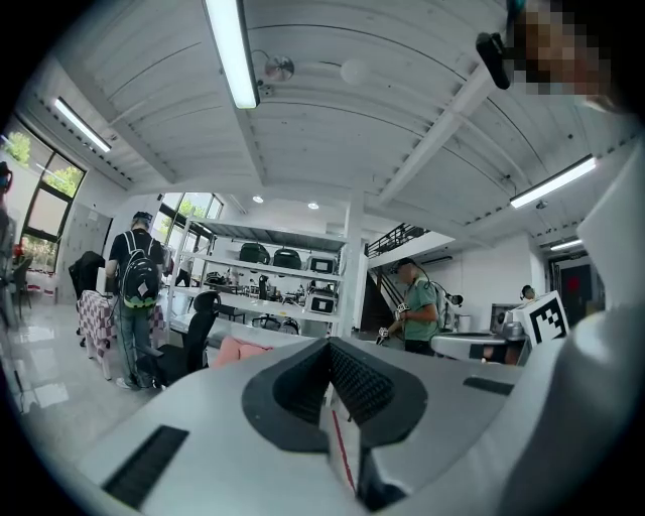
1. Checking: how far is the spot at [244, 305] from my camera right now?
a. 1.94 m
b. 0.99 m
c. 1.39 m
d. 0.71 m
c
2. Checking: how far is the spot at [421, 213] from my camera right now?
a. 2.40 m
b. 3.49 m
a
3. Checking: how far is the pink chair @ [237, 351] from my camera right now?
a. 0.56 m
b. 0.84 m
b
